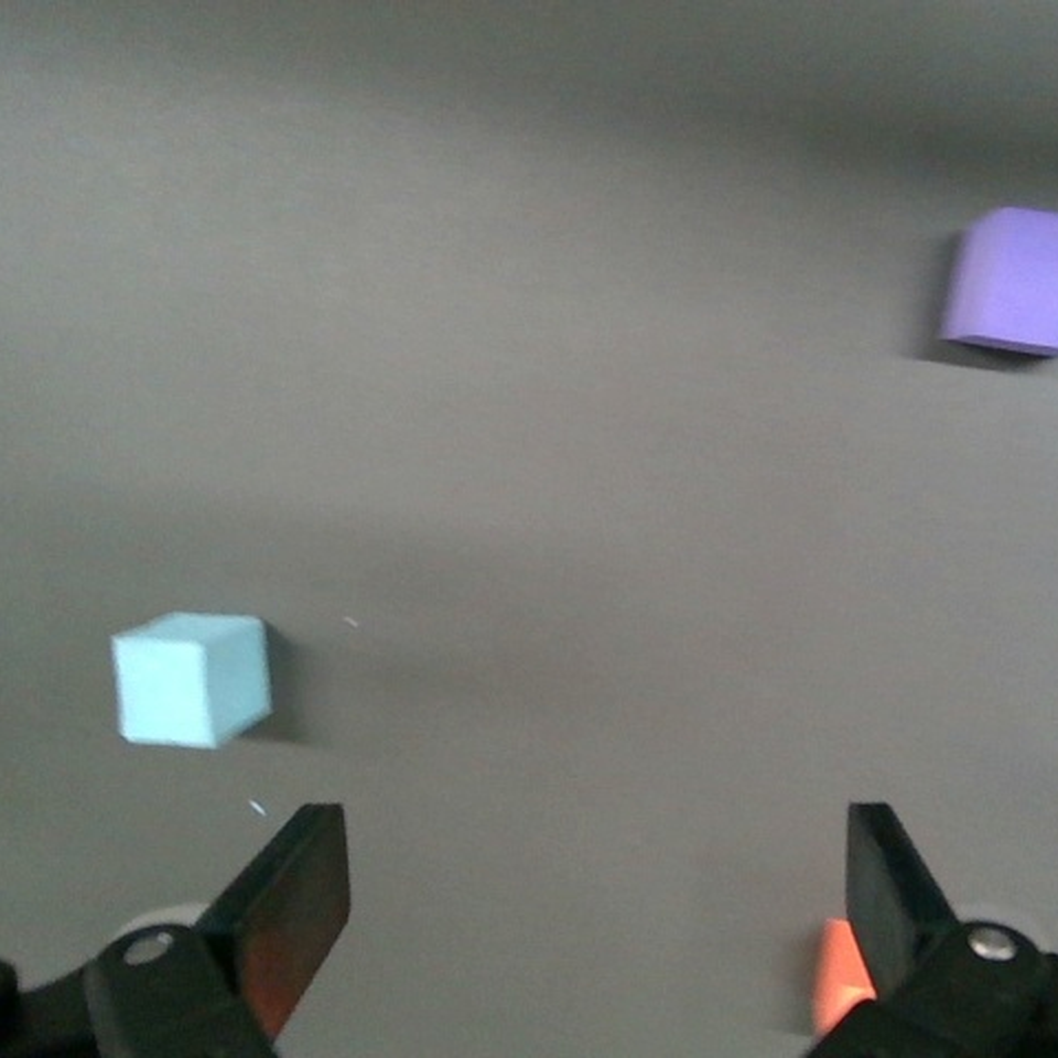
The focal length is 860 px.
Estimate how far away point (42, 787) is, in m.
0.588
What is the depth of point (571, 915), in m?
0.552
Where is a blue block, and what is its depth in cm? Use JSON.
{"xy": [190, 679], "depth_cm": 48.5}
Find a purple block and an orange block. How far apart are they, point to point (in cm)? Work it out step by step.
Purple block: pixel (1041, 281), depth ≈ 39.7 cm
Orange block: pixel (836, 975), depth ≈ 50.1 cm
Offset in the image plane ≈ 38.7 cm
Depth offset = 50.1 - 39.7 = 10.4 cm
Distance = sqrt(offset in the image plane^2 + depth offset^2) = sqrt(38.7^2 + 10.4^2) = 40.1 cm
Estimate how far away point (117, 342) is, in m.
0.522
